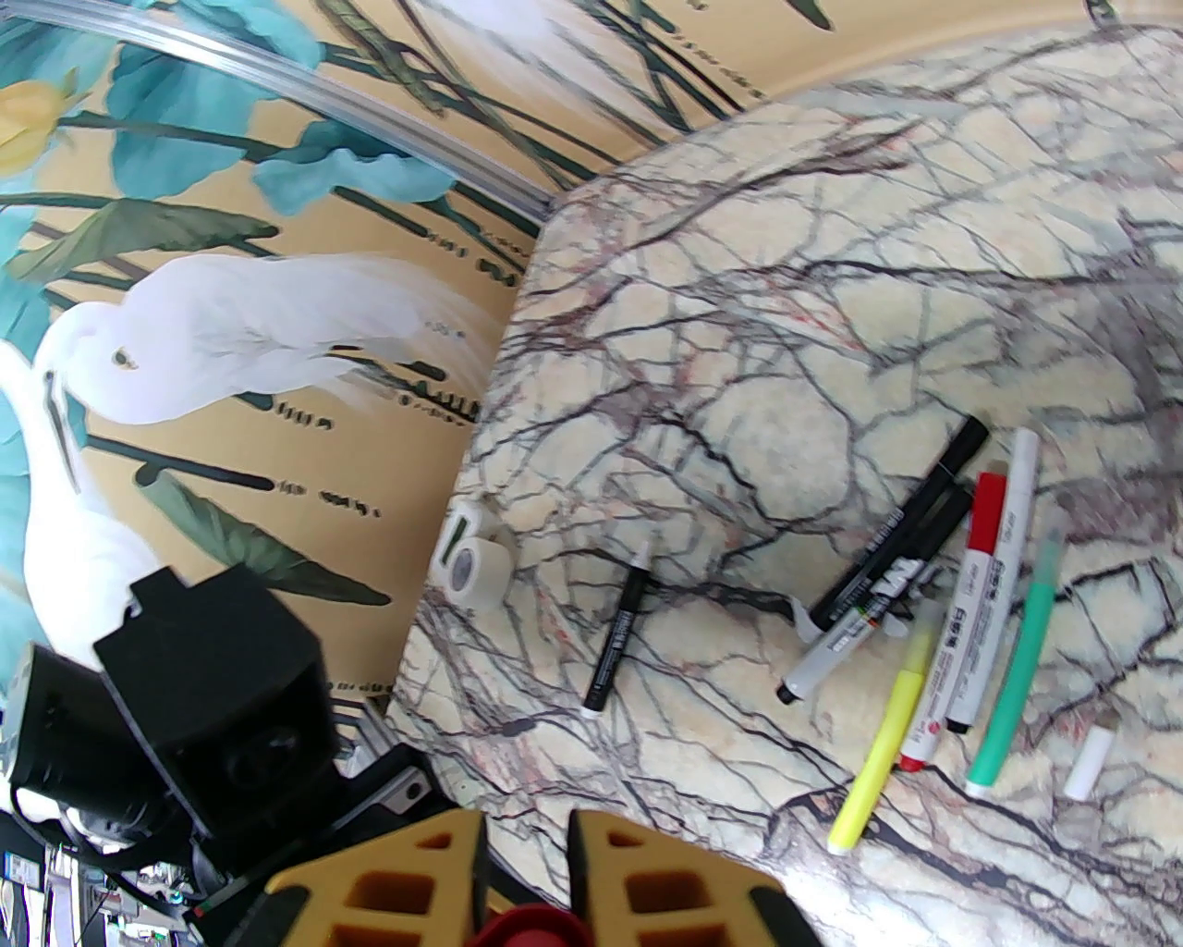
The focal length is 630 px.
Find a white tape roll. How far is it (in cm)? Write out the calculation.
Location: (478, 563)
Edges: (473, 609), (486, 539)
Size in the image = √((486 - 473)² + (609 - 539)²) = 71 px
Physical size ≈ 6.7 cm
Depth = focal length × physical size / size in the image = 630 × 6.7 / 71 = 59.5 cm
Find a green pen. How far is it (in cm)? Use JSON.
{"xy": [1045, 580], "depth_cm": 19.4}
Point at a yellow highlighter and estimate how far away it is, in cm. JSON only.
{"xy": [909, 682], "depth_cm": 23.7}
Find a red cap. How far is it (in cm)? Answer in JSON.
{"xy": [992, 485], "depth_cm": 22.8}
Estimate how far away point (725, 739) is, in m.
0.329
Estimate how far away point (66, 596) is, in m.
0.567
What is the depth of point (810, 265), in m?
0.383
